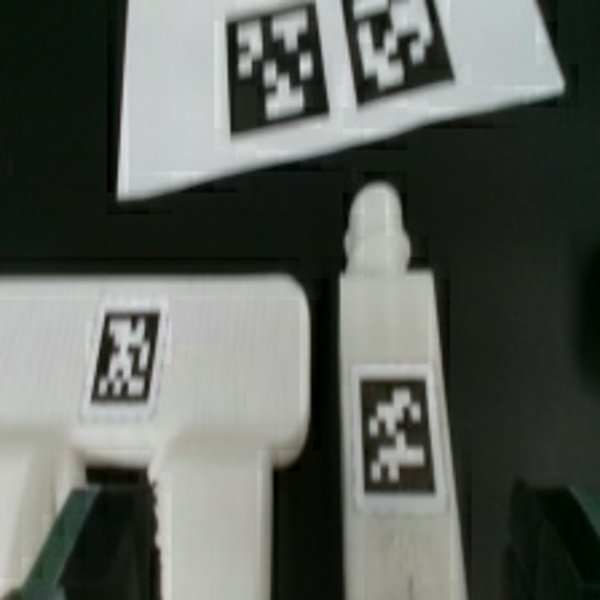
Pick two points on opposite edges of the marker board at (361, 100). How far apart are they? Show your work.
Physical size ≈ 19.8 cm
Edge pixels: (121, 100), (534, 100)
Size in the image = 534 − 121 = 413 px
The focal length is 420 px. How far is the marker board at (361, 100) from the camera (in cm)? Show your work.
Distance = focal length × physical size ÷ size in the image = 420 × 19.8 ÷ 413 = 20.1 cm
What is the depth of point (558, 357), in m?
0.16
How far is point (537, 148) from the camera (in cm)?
18.9
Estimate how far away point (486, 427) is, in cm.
15.3
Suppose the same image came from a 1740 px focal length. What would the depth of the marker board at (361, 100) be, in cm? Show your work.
Distance = focal length × physical size ÷ size in the image = 1740 × 19.8 ÷ 413 = 83.4 cm
